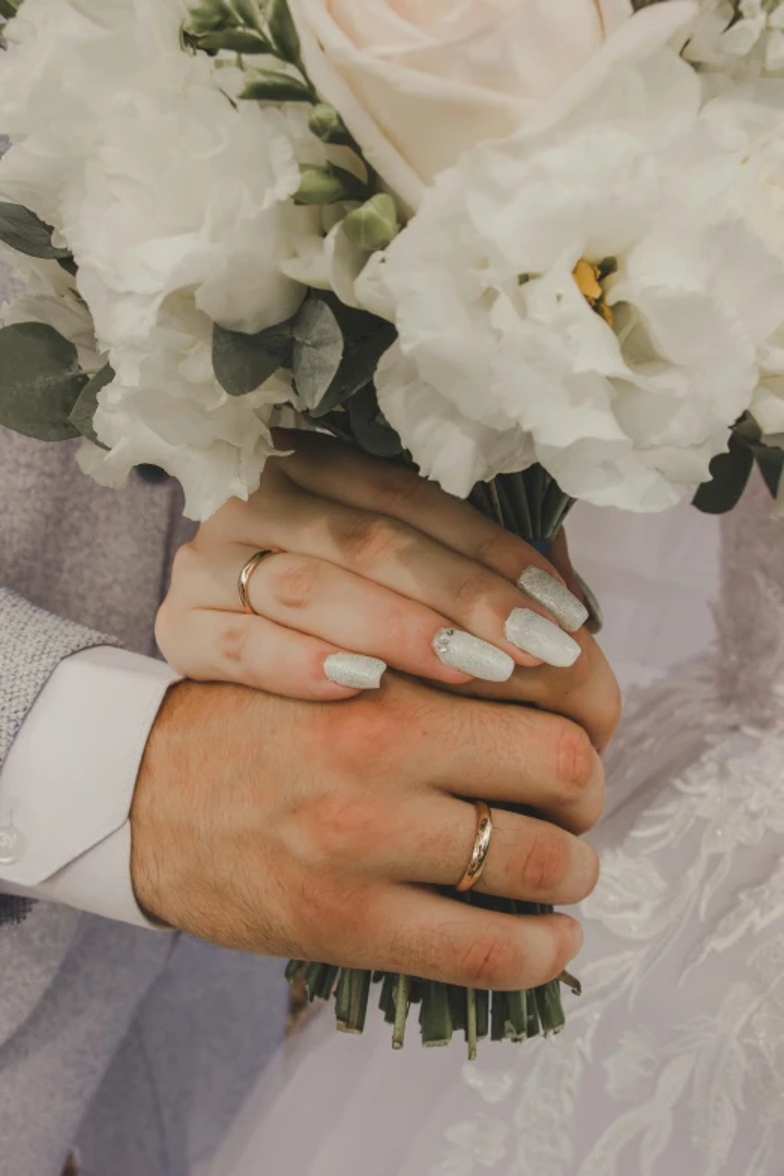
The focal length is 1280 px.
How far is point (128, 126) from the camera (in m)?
0.225
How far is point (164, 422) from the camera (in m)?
0.247
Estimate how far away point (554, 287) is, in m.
0.211
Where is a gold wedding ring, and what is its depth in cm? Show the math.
Pixel: (478, 849)
Endpoints: (466, 892), (487, 807)
Size in pixels = √((487 − 466)² + (892 − 807)²) = 88 px
Physical size ≈ 2.0 cm
Distance from the camera = focal length × physical size ÷ size in pixels = 1280 × 2.0 ÷ 88 = 29.1 cm
